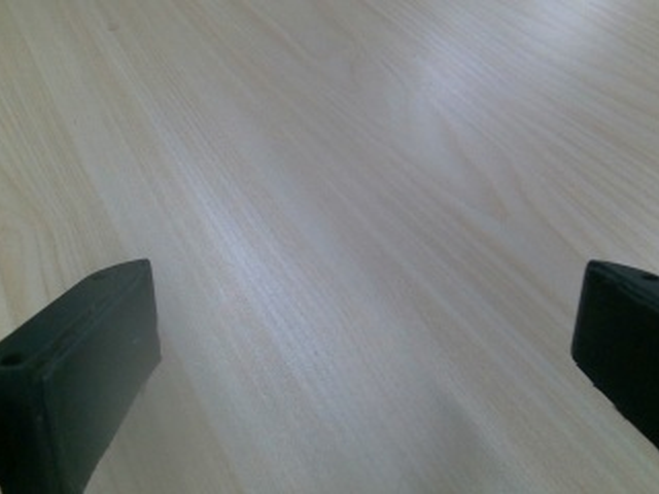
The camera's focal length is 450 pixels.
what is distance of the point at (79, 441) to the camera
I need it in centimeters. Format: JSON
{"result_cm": 6.6}

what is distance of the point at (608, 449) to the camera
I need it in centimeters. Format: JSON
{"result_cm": 13.0}

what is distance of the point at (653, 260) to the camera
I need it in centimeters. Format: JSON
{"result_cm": 17.1}

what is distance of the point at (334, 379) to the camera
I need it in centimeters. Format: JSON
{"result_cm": 13.6}

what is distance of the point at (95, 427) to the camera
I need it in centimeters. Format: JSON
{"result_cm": 7.1}

